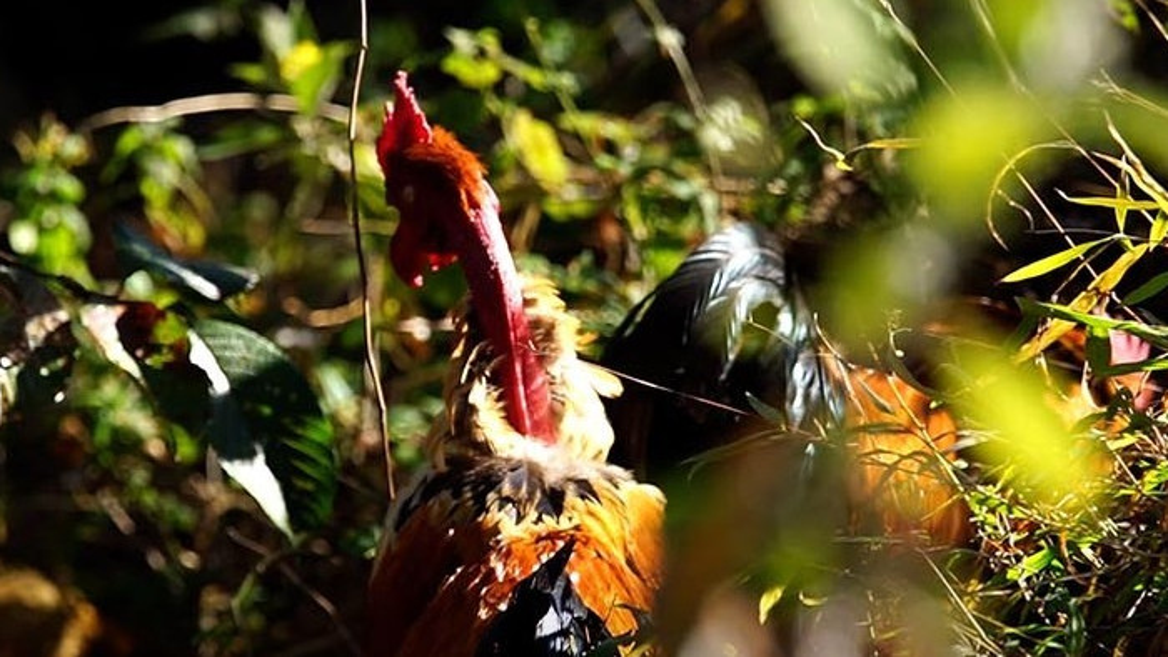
Let's figure out how wide the green leaf at pixel <267, 426> is.
[a] 0.15 m [b] 0.07 m [c] 0.29 m
[b]
